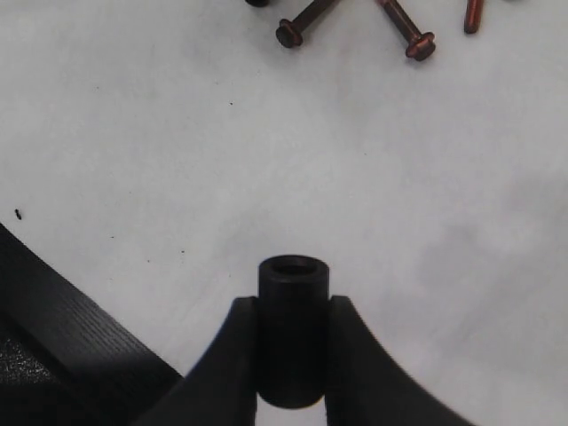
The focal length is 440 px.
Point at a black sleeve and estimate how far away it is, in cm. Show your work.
Position in the image: (294, 333)
Opposite edges: (293, 255), (293, 408)
Size in pixels = 408 - 255 = 153 px
Physical size ≈ 3.7 cm
Depth = focal length · physical size / size in pixels = 440 · 3.7 / 153 = 10.6 cm
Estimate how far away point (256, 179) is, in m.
0.293
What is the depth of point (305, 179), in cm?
29.0
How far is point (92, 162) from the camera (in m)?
0.305
